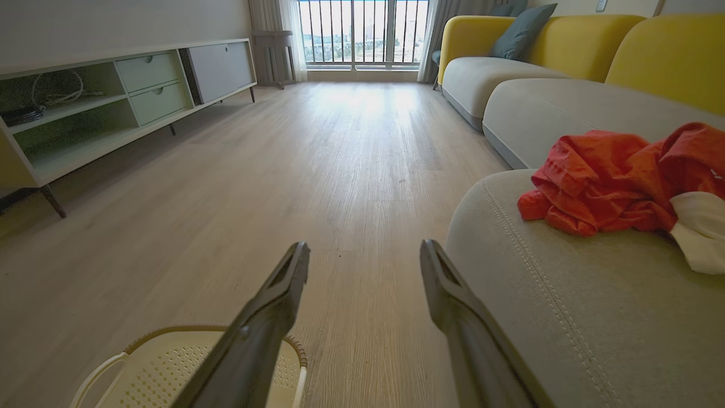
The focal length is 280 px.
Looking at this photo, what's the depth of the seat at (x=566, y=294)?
The camera is 265 millimeters from the seat at (x=566, y=294).
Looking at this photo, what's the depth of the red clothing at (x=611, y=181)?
The camera is 279 millimeters from the red clothing at (x=611, y=181).
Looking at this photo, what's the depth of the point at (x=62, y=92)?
The camera is 1122 millimeters from the point at (x=62, y=92).
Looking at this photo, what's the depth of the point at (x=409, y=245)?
The camera is 853 millimeters from the point at (x=409, y=245).
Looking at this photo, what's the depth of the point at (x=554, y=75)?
The camera is 1463 millimeters from the point at (x=554, y=75).
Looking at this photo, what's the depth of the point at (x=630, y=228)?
The camera is 299 millimeters from the point at (x=630, y=228).
